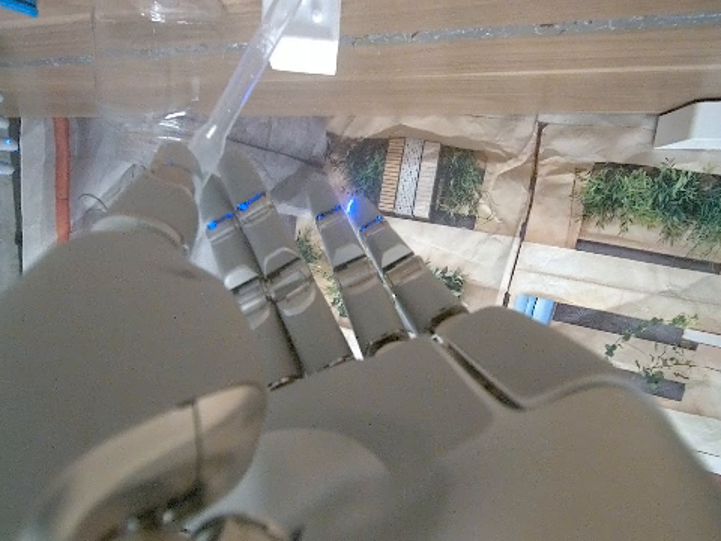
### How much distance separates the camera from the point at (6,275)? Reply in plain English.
It's roughly 74.9 centimetres from the lens.

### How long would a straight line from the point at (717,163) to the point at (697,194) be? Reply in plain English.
roughly 4.3 centimetres

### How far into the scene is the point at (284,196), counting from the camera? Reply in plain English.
64.7 centimetres or so.

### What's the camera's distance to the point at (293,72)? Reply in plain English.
Roughly 42.4 centimetres.

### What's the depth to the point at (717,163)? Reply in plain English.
Maybe 54.0 centimetres.

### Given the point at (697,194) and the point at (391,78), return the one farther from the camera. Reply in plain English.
The point at (697,194) is further.

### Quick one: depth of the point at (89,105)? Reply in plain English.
60.6 centimetres or so.

